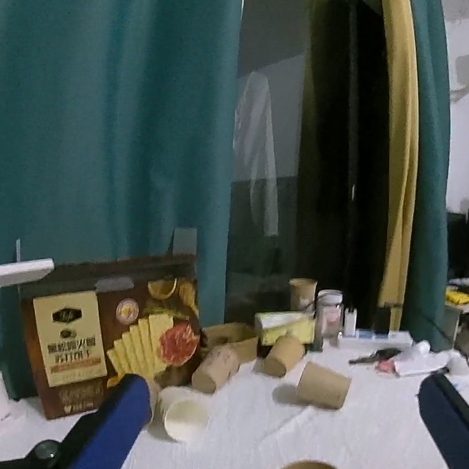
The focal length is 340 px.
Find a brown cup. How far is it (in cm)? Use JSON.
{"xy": [288, 351], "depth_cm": 69.0}
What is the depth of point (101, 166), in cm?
55.4
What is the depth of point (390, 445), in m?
0.458
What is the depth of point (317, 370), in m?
0.571
